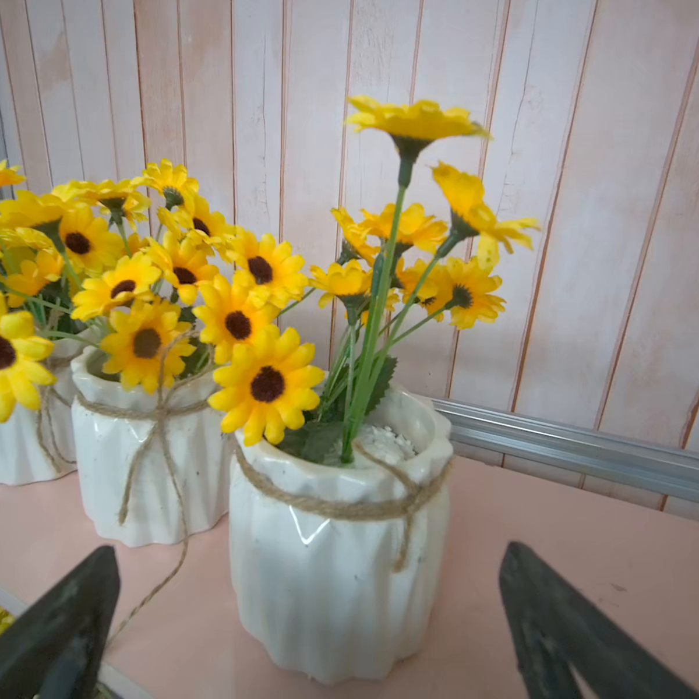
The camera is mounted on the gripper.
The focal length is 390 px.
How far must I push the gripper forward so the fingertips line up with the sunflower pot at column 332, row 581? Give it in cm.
~1.9 centimeters.

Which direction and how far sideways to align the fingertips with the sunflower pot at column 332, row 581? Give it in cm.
0.6 centimeters right.

